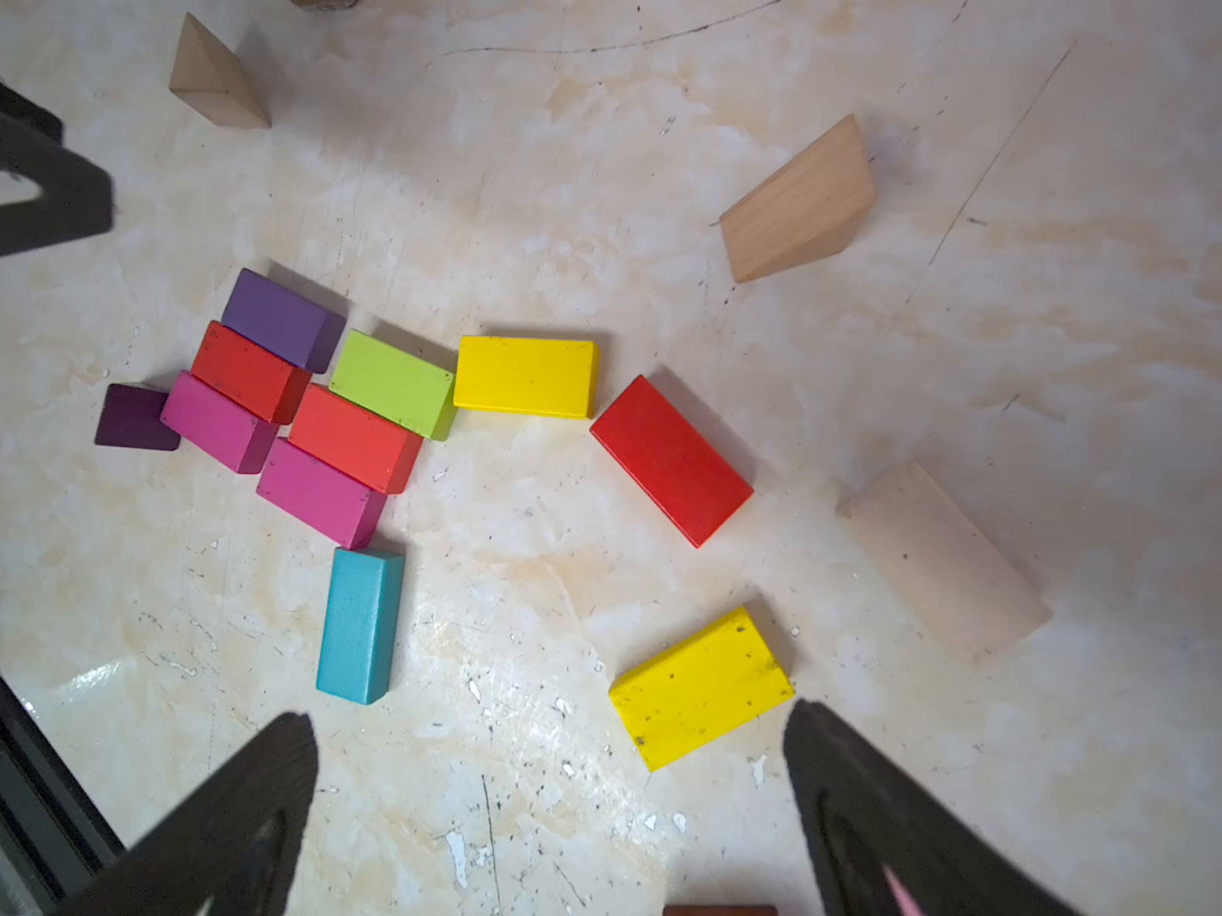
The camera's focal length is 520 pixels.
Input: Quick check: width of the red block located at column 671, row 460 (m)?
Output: 0.030 m
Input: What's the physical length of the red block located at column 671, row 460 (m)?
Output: 0.060 m
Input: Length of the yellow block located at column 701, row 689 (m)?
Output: 0.061 m
